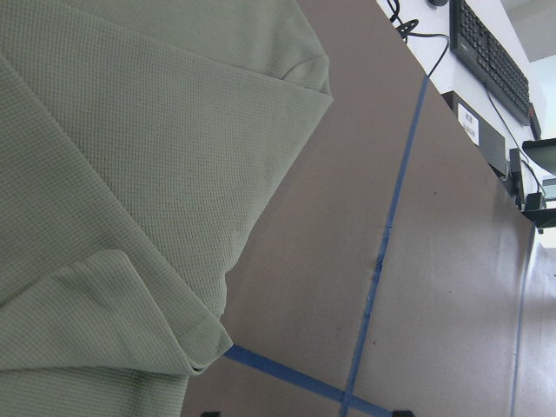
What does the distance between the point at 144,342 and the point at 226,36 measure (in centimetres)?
22.1

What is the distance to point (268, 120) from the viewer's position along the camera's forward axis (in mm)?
321

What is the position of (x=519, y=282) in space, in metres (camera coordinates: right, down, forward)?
(0.409, 0.122, 0.683)

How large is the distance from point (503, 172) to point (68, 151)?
30.81 inches

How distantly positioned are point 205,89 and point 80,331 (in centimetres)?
17.3

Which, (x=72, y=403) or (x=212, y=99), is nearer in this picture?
(x=72, y=403)

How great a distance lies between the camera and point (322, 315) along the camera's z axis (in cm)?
34.4

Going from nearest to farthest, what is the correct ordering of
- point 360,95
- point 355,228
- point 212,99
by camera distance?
point 212,99 < point 355,228 < point 360,95

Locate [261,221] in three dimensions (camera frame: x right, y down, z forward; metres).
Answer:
(-0.013, 0.008, 0.310)

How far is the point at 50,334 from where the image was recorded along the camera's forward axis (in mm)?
204

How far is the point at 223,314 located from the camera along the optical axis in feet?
0.911

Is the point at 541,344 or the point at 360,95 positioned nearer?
the point at 360,95

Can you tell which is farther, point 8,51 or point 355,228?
point 355,228

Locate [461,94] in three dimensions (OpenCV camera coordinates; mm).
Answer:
(382, -244, 842)

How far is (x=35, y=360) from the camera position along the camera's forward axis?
0.647ft

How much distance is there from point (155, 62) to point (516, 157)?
0.866 meters

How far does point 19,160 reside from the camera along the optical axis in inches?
7.91

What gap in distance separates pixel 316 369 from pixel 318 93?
0.233 m

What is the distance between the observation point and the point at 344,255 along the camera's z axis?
372mm

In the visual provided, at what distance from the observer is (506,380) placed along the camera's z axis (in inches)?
23.87

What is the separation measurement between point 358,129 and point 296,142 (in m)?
0.103

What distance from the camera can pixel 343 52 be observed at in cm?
40.5

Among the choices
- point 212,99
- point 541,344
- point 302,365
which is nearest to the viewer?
point 212,99
